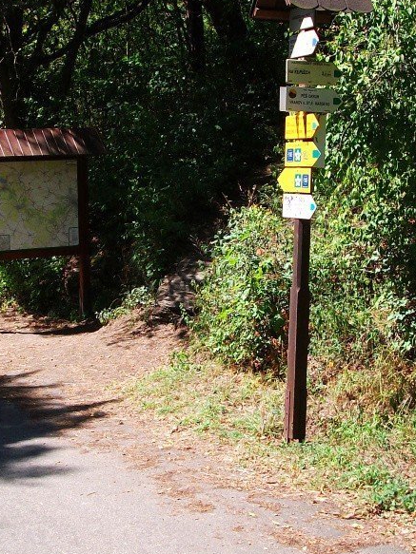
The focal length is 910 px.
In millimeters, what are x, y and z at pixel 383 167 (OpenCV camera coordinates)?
(1405, -880, 7295)

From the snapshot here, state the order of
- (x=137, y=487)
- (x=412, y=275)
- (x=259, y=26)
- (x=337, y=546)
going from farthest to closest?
(x=259, y=26) > (x=412, y=275) > (x=137, y=487) > (x=337, y=546)

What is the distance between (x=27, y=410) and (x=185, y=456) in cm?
227

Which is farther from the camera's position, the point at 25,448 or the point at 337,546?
the point at 25,448

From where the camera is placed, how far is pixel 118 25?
16302 millimetres

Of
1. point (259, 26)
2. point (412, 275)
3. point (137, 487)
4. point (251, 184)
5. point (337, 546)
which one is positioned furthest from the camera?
point (259, 26)

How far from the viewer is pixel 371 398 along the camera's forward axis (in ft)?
23.7

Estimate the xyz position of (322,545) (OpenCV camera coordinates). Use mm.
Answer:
(647, 1526, 5204)

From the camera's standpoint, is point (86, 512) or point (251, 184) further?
point (251, 184)

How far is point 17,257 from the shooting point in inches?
498

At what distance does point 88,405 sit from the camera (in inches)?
344

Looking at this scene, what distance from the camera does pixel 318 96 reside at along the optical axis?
666cm

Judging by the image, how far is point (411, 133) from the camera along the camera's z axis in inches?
281

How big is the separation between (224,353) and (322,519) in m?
3.58

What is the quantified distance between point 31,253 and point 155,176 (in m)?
2.08

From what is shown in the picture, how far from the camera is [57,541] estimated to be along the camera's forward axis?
17.5ft

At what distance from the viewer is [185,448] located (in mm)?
7160

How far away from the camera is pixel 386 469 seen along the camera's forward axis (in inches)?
240

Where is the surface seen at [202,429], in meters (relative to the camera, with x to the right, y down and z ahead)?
(-0.05, 1.26, 7.54)

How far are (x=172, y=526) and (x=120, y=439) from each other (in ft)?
6.77

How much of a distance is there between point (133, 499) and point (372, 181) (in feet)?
10.7

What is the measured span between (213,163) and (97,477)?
7114 millimetres

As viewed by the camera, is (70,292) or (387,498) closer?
(387,498)
